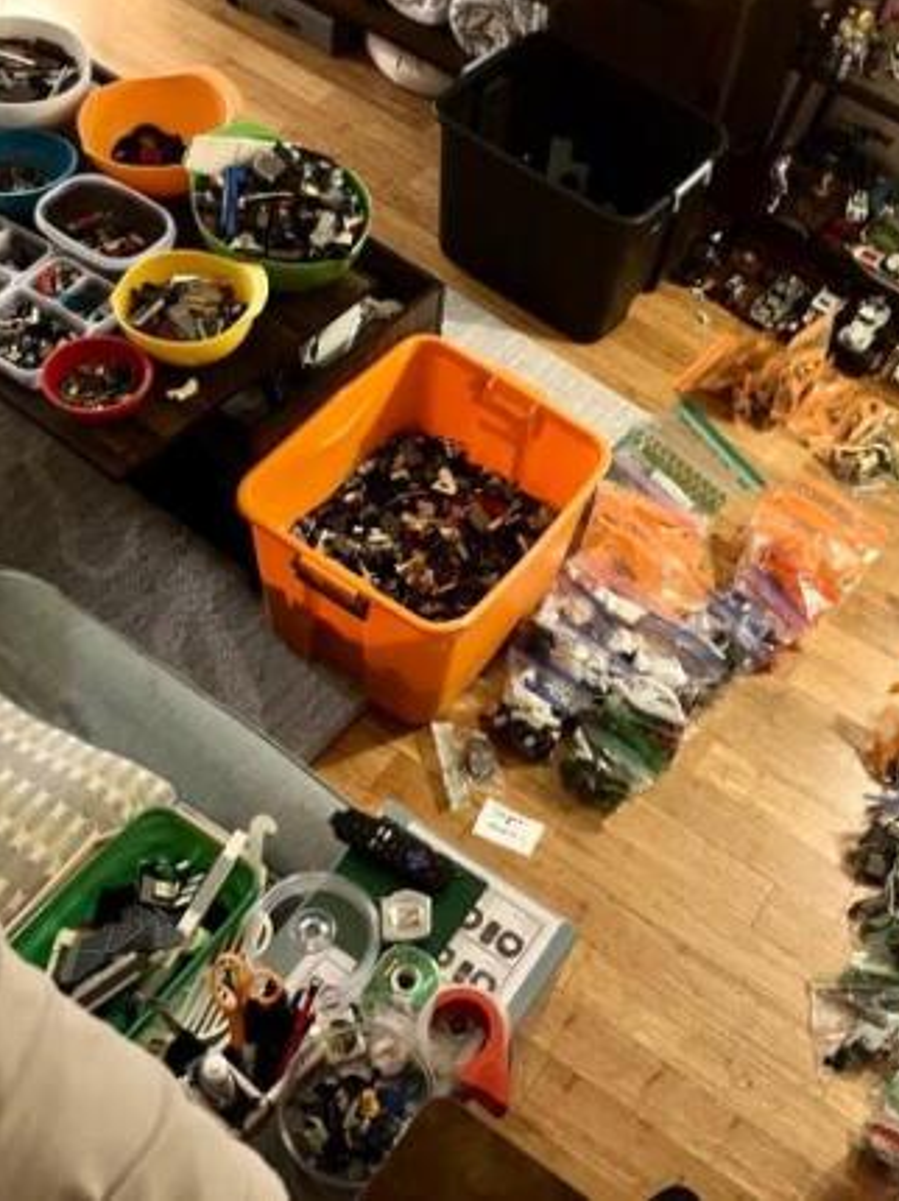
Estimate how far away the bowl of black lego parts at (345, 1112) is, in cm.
125.5
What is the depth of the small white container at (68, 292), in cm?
178.6
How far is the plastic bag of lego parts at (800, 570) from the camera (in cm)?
226.8
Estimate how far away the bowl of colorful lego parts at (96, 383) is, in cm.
167.8
